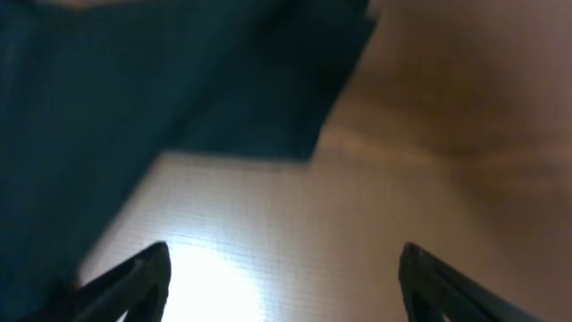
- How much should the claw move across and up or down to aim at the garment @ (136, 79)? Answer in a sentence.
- Lining up the fingers on the garment @ (136, 79) means moving them 11.5 cm left and 3.5 cm up.
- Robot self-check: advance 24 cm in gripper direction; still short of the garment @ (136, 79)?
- nope
